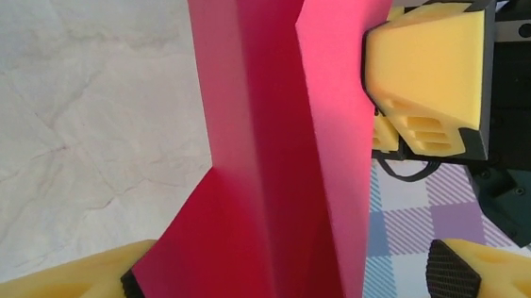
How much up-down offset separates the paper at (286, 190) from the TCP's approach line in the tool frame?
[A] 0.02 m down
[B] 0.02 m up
B

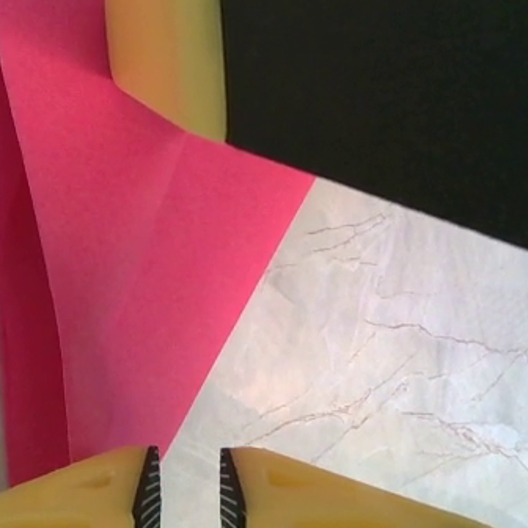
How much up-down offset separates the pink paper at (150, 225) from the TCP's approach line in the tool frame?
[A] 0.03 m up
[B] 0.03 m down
A

